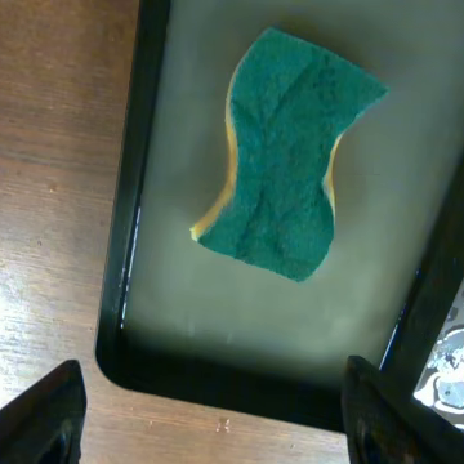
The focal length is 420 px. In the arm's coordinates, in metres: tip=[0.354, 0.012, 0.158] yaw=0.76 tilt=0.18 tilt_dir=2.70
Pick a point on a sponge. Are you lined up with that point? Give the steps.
Sponge: at (299, 94)
Going straight down, the gripper lands at: (231, 225)
Gap right in the image ~ 0.031 m
Gap up in the image ~ 0.066 m
Image right, in the arm's axes = (cos(yaw), sin(yaw)) = (cos(0.76), sin(0.76)) = (0.725, 0.689)
Image up, in the arm's axes = (-sin(yaw), cos(yaw)) = (-0.689, 0.725)
Move = gap right * image right + gap up * image up = 0.031 * (0.725, 0.689) + 0.066 * (-0.689, 0.725) = (-0.023, 0.069) m
New position = tip + move = (0.354, 0.012) + (-0.023, 0.069) = (0.331, 0.081) m
Length of the move = sqrt((-0.023)**2 + 0.069**2) = 0.073 m
Lined up (within 0.02 m)? 0.073 >= 0.02, so no
